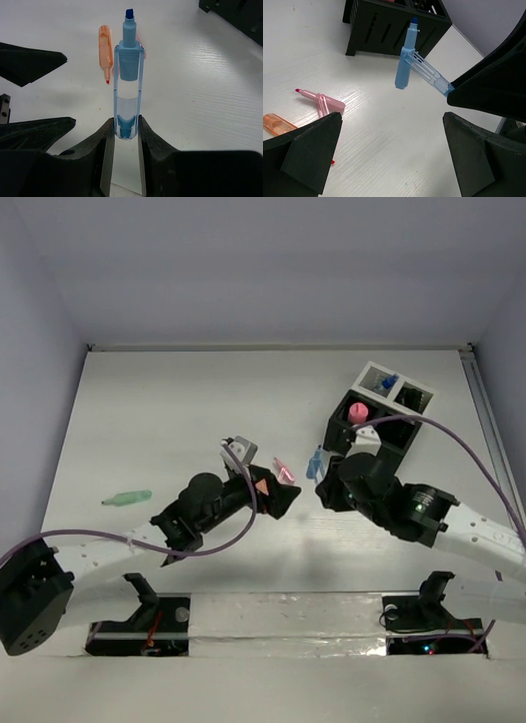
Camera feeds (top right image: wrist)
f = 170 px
The gap between the jaw tips and the black divided box @ [388, 28] is about 223mm.
For alignment with the pink marker @ [320, 100], the direction of travel is left.
Laterally, the blue marker @ [408, 54] lies away from the gripper tips by 17mm right.
